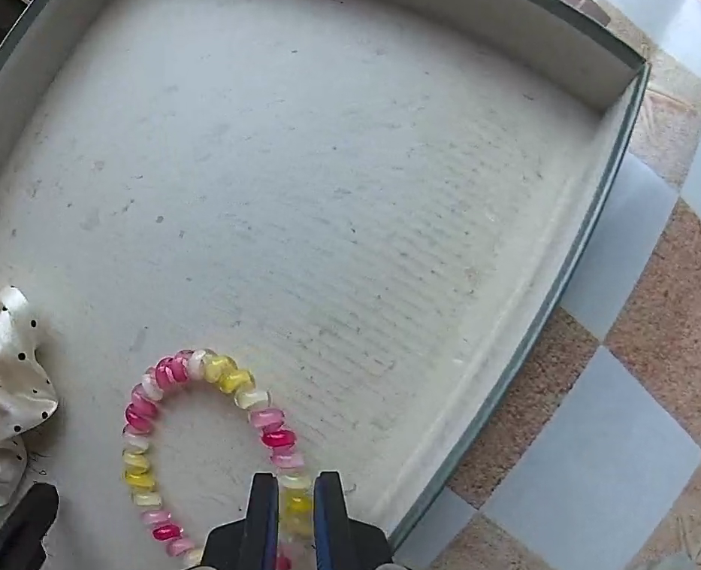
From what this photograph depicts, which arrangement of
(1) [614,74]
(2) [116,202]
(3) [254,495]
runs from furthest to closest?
(2) [116,202] → (1) [614,74] → (3) [254,495]

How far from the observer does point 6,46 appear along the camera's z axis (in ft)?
0.432

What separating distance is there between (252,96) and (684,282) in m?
0.165

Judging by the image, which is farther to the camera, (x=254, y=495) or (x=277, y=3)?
(x=277, y=3)

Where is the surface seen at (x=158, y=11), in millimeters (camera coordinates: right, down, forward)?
(-76, -123, 162)

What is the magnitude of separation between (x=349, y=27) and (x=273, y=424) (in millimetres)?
140

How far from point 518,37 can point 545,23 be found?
15 mm

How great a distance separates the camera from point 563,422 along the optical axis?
13.3 cm

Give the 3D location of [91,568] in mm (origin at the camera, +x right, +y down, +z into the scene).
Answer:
(-101, 108, 134)

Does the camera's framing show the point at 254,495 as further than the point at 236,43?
No

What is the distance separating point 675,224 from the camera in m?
0.138

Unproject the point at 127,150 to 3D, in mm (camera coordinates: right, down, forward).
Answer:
(-80, -54, 154)

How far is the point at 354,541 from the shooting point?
3.33 inches

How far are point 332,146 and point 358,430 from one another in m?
0.090

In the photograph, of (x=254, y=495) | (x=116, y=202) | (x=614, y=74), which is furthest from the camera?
(x=116, y=202)

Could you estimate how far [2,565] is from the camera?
9.0 cm

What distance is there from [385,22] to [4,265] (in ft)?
0.585

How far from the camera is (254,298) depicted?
0.141 metres

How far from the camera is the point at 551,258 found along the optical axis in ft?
0.415

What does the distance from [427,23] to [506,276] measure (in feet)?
0.314

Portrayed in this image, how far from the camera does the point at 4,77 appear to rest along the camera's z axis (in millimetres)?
138

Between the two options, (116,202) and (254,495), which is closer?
(254,495)

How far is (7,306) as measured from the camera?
130 mm
